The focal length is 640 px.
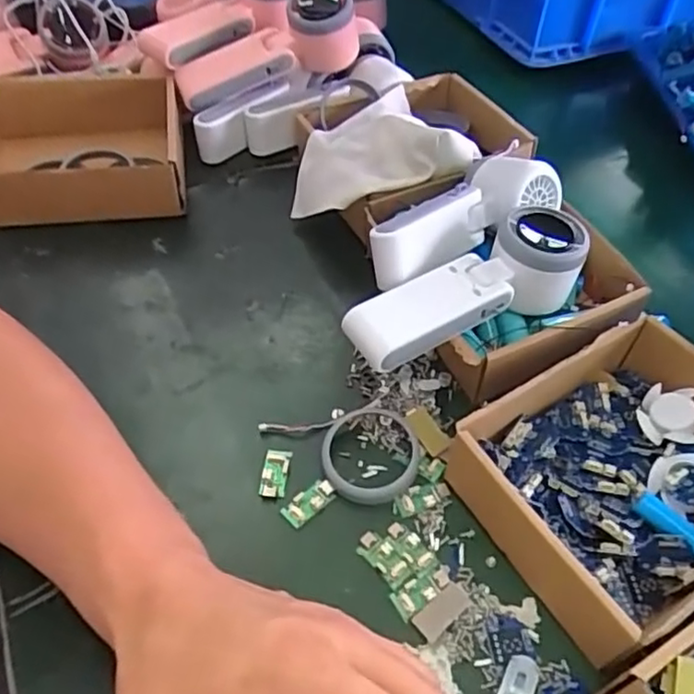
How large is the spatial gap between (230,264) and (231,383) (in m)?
0.120

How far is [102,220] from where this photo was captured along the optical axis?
0.519 m

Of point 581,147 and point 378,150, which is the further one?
point 581,147

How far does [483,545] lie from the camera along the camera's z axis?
1.201 feet

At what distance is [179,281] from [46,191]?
11.6 centimetres

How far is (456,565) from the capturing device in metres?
0.355

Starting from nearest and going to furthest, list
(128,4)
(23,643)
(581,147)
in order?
(23,643)
(128,4)
(581,147)

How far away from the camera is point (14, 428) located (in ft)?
1.084

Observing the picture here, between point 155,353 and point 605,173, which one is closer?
point 155,353

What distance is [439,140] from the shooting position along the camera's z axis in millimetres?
467

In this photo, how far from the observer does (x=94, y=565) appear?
286 mm

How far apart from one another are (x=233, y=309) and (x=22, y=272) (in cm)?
15.5

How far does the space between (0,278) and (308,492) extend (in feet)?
0.922

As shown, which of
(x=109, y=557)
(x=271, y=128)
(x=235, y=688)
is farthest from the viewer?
(x=271, y=128)

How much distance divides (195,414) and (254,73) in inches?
12.30

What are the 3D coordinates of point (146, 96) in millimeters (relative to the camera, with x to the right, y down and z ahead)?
(-171, -214, 555)

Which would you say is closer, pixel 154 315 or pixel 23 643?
pixel 23 643

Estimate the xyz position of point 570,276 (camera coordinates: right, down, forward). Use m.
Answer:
(0.144, -0.045, 0.404)

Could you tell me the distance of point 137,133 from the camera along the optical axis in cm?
56.5

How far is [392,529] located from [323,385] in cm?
11.0

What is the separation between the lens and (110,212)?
511mm

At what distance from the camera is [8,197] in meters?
0.490

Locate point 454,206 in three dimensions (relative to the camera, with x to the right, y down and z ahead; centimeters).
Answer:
(7.3, -9.4, 42.7)
